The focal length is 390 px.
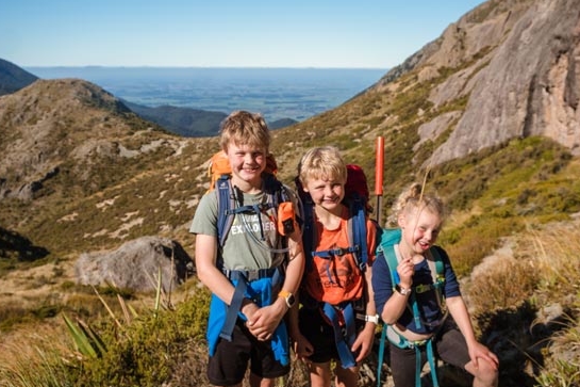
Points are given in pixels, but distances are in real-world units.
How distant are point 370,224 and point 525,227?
7528 mm

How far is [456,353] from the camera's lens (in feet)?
9.65

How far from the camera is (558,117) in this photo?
1609 cm

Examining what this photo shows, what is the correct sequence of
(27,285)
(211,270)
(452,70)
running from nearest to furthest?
1. (211,270)
2. (27,285)
3. (452,70)

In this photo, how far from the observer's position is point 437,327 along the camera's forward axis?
9.59 feet

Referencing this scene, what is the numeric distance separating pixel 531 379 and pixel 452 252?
4.99 metres

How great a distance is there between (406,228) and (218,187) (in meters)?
1.31

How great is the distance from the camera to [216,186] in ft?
8.84

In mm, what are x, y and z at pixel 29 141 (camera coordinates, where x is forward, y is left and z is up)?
(76443, 50473, 10361)

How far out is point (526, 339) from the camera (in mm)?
4028

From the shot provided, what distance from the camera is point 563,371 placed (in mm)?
3242

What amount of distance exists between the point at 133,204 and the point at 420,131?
36709mm

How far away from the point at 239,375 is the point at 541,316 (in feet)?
11.1

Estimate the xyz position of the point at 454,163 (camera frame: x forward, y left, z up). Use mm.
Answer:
(20937, -8830, 1658)

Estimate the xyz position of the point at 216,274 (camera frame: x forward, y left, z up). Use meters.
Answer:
(2.65, 0.48, -0.52)

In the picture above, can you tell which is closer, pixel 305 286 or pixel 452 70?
pixel 305 286

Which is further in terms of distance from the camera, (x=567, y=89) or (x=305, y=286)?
(x=567, y=89)

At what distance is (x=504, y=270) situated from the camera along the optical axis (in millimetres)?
5488

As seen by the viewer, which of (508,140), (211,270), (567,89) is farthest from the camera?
(508,140)

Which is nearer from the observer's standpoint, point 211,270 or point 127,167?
point 211,270

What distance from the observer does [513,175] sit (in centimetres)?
1519

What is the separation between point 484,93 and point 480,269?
684 inches

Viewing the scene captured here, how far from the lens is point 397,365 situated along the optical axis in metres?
2.96
